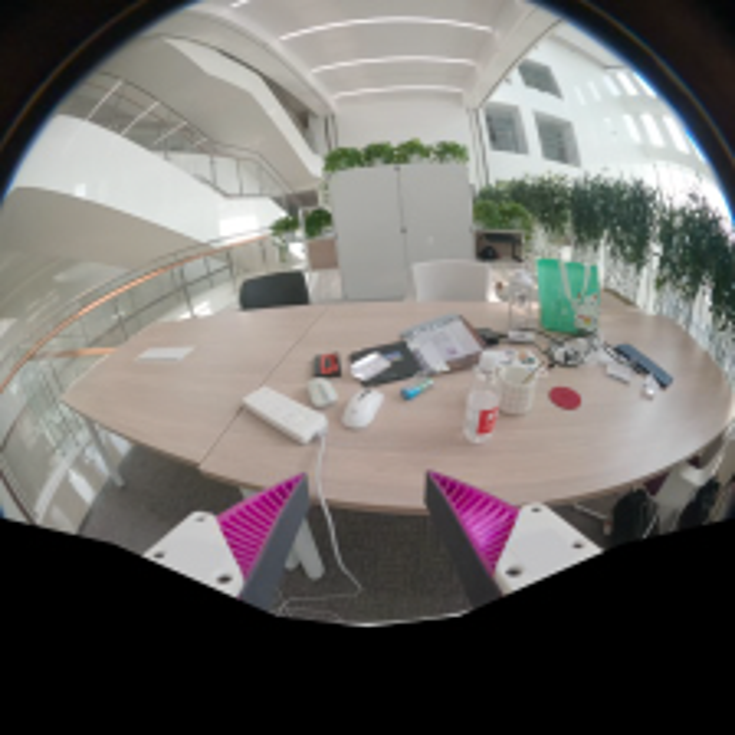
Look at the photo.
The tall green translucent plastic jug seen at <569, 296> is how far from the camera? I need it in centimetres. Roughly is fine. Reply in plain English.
I'd say 77cm.
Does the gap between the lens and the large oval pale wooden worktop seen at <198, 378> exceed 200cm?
Nope
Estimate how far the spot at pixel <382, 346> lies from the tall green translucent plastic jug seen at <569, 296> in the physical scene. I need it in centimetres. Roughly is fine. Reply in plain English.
I'd say 66cm.
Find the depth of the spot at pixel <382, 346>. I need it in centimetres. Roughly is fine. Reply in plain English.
Looks like 86cm.
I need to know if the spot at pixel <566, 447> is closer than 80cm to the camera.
Yep
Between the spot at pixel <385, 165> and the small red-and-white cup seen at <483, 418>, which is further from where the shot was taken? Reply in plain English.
It's the spot at pixel <385, 165>.
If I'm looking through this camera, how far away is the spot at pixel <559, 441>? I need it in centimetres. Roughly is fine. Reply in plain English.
46cm, roughly.
